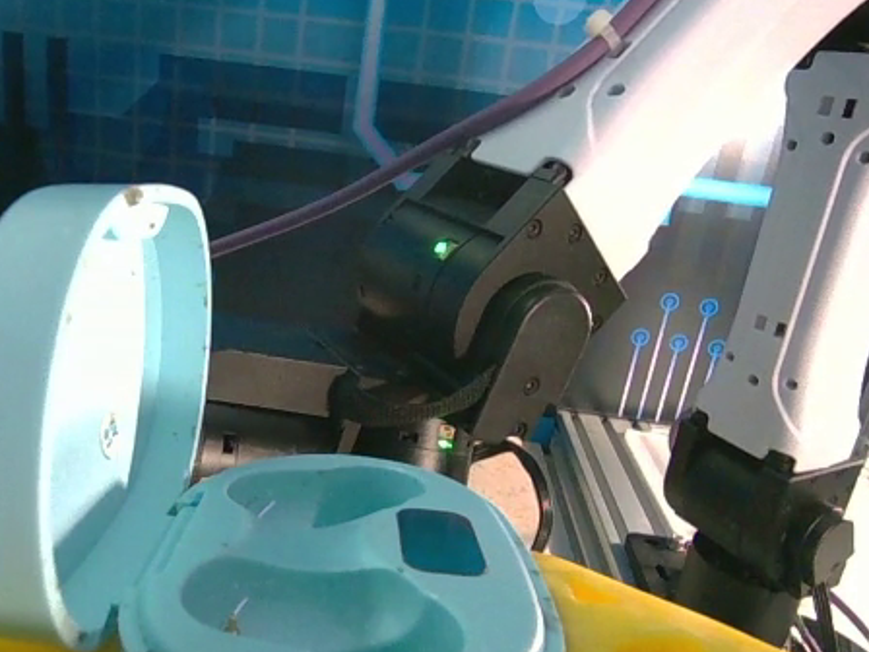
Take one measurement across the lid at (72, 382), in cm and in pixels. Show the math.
Actual size ≈ 3.8 cm
Endpoints: (36, 639), (100, 187)
Size in the image = √((100 - 36)² + (639 - 187)²) = 457 px
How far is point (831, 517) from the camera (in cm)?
38.0
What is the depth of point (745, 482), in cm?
38.8
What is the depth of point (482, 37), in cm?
65.3
